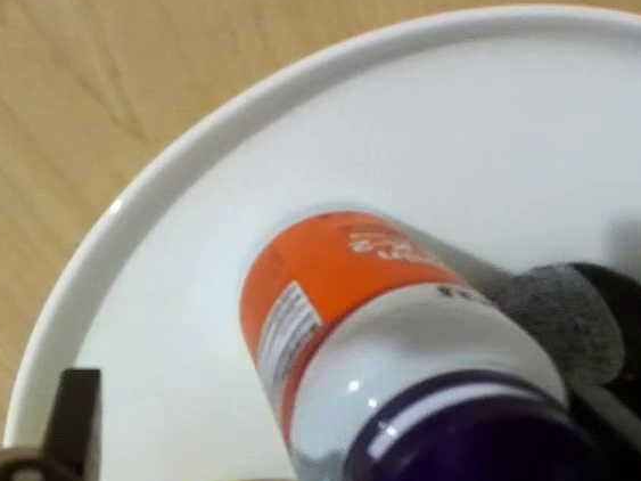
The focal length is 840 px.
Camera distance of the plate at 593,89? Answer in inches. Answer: Approx. 9.1 in
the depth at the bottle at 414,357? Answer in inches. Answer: Approx. 5.9 in
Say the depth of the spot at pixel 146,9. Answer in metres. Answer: Approx. 0.205 m
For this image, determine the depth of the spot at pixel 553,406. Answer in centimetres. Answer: Approx. 14.1 cm
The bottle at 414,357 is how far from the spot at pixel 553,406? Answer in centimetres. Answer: Approx. 2.3 cm
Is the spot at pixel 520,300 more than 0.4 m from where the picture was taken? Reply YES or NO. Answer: NO
